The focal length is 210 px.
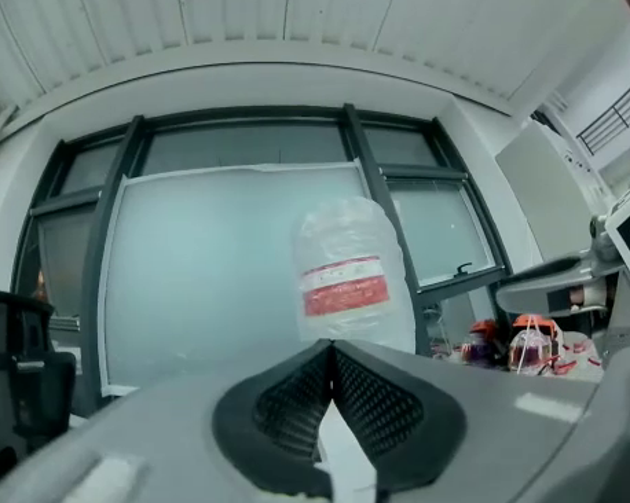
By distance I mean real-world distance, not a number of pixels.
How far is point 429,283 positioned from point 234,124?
174.7 cm

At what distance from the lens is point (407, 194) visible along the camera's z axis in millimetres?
1294

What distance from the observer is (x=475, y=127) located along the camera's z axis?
1233mm

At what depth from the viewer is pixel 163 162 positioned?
122.1cm

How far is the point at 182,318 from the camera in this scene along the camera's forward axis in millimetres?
890

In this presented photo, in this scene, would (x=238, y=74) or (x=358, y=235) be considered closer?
(x=358, y=235)

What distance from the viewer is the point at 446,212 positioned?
4.288 ft

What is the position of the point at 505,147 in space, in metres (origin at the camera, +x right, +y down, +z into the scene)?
(1.332, -0.721, 1.016)

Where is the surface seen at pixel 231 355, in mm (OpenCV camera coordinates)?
(-388, 482, 883)

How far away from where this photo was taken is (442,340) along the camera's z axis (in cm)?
132.6

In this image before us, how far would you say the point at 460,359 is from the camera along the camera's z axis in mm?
1252

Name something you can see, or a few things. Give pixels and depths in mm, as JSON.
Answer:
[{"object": "jug", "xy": [352, 283], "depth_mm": 400}]

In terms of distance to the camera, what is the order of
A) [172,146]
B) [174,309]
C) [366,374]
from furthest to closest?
[172,146] → [174,309] → [366,374]

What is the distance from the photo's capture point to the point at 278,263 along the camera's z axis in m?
1.040

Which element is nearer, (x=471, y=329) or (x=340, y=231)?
(x=340, y=231)

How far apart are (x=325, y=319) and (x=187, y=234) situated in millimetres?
954

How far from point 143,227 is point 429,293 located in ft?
5.323

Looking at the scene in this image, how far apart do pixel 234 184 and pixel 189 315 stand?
747mm
